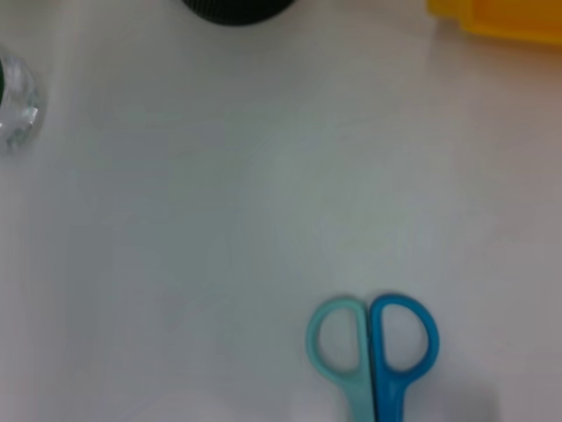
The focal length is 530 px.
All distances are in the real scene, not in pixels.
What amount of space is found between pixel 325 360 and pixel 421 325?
42mm

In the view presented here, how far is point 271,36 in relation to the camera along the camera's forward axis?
0.806 feet

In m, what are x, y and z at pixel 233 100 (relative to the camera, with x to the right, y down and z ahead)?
(-0.025, -0.052, 0.248)

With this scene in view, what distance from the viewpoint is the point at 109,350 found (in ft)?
0.822

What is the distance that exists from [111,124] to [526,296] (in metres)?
0.202

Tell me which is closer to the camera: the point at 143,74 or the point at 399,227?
the point at 399,227

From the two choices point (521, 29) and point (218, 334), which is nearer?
point (521, 29)

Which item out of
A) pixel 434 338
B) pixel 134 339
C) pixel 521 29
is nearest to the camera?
pixel 521 29

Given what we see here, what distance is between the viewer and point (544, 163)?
20.8cm

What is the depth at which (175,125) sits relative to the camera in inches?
10.03

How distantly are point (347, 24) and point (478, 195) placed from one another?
0.308 ft

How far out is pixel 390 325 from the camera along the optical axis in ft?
0.711

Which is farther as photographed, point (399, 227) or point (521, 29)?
point (399, 227)

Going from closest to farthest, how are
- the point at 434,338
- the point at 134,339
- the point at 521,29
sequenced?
the point at 521,29, the point at 434,338, the point at 134,339

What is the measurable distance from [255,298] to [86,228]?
0.094 m

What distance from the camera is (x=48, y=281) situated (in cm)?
26.5

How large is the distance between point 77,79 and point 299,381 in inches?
7.27

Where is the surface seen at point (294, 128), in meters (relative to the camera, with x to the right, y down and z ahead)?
(0.003, -0.037, 0.238)

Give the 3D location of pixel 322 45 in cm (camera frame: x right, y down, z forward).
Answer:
(1.6, -7.5, 23.8)

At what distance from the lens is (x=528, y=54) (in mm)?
214

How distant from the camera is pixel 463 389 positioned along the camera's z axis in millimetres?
207

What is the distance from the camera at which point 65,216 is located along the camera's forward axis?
10.47 inches

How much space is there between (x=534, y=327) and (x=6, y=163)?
0.856ft
